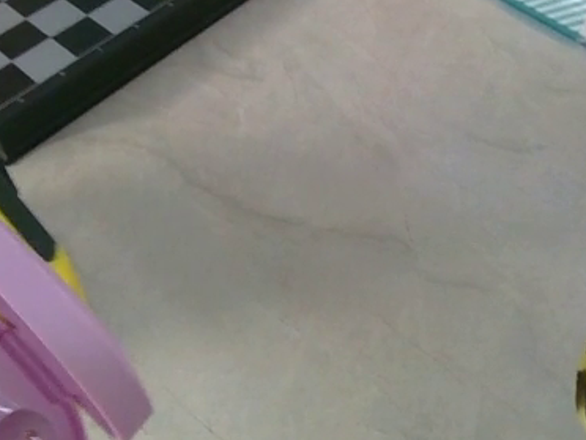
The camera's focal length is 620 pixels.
Aligning the TCP with the lid at pixel column 33, row 308 requires a shift to the left.
Along the gripper's pointing direction, the lid at pixel column 33, row 308 lies ahead of the fingertips by 1.1 cm.
